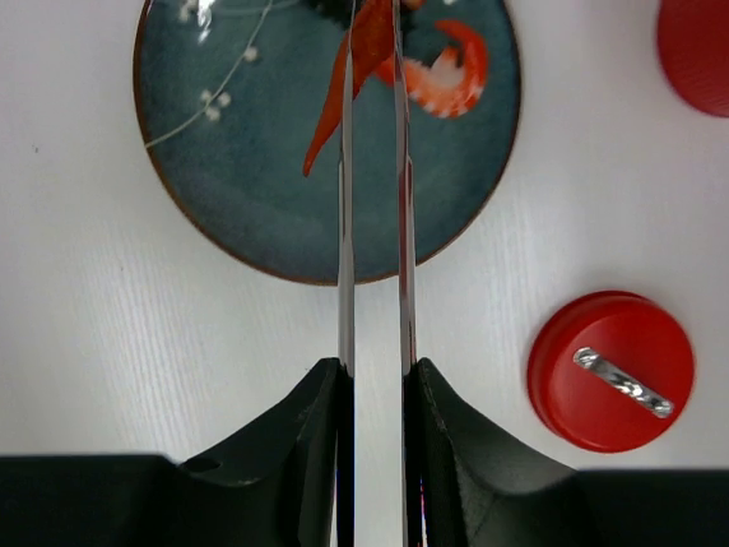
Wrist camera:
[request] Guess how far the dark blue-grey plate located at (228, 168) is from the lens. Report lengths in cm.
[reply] Its depth is about 28.8 cm.
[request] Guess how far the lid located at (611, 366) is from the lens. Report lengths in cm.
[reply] Its depth is about 30.5 cm.
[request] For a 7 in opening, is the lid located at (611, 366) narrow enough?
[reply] Yes
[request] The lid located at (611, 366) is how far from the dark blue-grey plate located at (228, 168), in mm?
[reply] Best guess: 259 mm.
